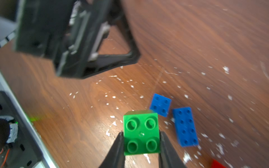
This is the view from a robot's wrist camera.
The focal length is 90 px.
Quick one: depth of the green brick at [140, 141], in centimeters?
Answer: Approx. 8.5 cm.
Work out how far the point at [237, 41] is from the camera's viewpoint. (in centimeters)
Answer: Approx. 23.4 cm.
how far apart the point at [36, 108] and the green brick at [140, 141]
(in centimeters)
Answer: Approx. 28.8 cm.
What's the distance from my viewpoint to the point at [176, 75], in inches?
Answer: Approx. 8.8 in.
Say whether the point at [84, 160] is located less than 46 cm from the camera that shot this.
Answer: Yes.
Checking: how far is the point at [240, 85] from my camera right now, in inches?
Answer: Approx. 8.2 in.
